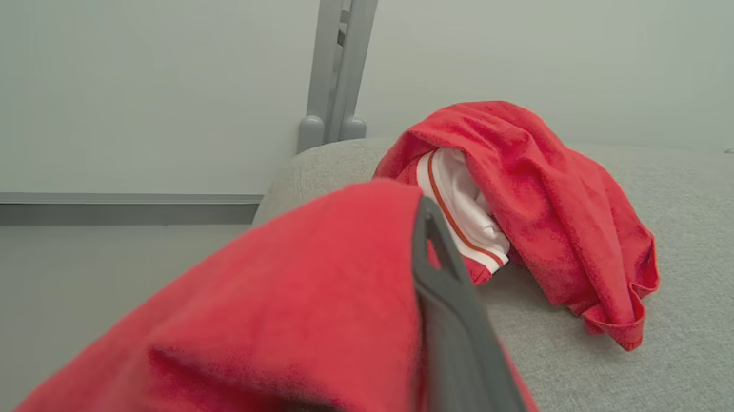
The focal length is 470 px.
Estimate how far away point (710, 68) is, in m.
0.927
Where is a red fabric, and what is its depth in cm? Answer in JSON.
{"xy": [574, 229], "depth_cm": 29.3}
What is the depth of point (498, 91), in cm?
84.5
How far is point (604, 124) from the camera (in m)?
0.948
